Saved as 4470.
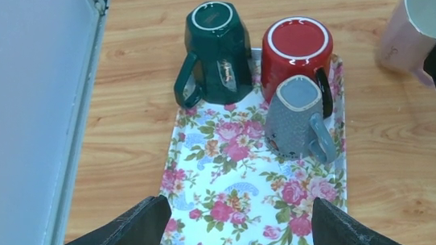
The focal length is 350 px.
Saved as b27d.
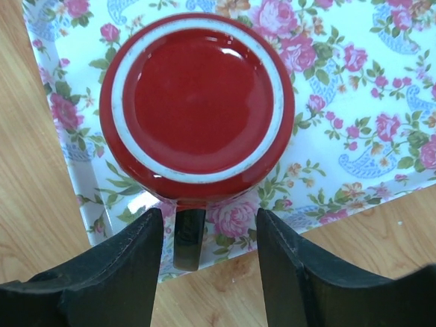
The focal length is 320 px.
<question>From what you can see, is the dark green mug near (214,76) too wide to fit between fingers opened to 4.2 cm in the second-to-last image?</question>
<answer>yes</answer>
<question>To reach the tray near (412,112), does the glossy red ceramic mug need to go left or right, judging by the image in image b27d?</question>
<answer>right</answer>
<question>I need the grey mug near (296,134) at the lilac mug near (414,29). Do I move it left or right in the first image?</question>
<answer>right</answer>
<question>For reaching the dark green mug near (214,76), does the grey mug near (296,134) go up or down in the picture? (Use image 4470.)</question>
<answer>up</answer>
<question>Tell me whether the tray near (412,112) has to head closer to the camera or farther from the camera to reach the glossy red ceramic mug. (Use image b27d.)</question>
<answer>closer</answer>
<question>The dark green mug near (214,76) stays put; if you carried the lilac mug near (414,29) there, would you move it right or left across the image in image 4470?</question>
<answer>left</answer>
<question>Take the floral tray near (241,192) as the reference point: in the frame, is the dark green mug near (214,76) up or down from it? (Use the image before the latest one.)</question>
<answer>up</answer>
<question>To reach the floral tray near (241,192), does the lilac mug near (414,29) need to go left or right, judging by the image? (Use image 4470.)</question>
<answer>left</answer>
